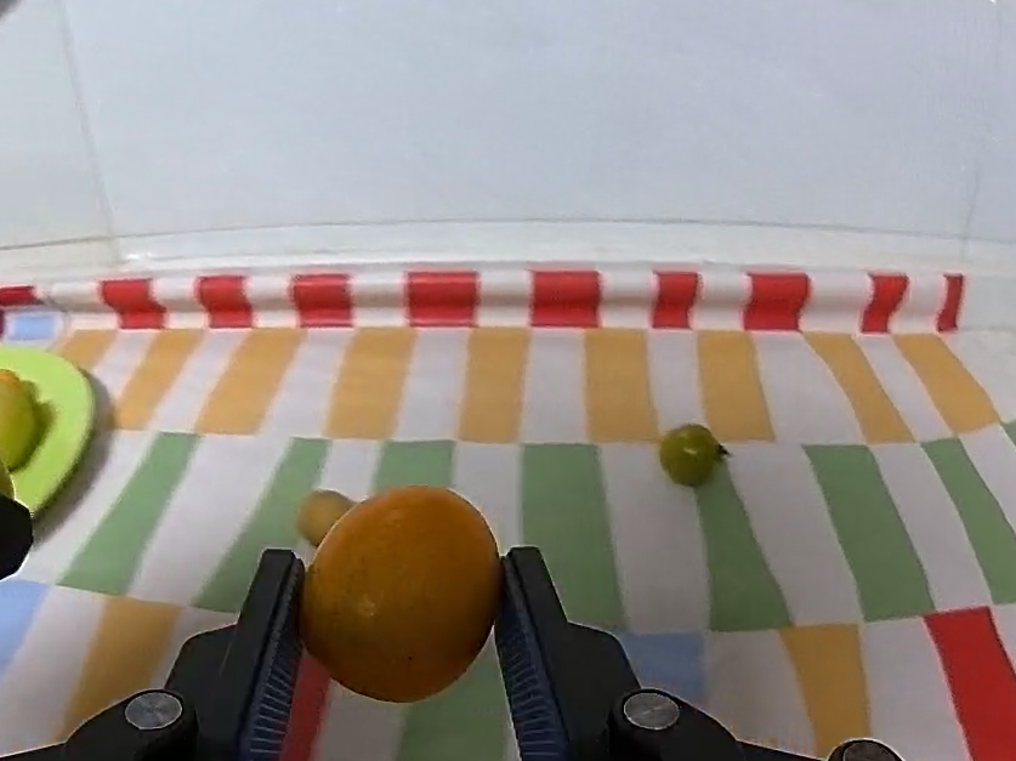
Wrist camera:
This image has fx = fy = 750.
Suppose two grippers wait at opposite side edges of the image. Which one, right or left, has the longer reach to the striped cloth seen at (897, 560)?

left

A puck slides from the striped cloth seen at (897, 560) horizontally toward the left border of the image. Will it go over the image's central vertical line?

yes

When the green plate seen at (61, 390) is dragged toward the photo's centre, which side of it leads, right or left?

right

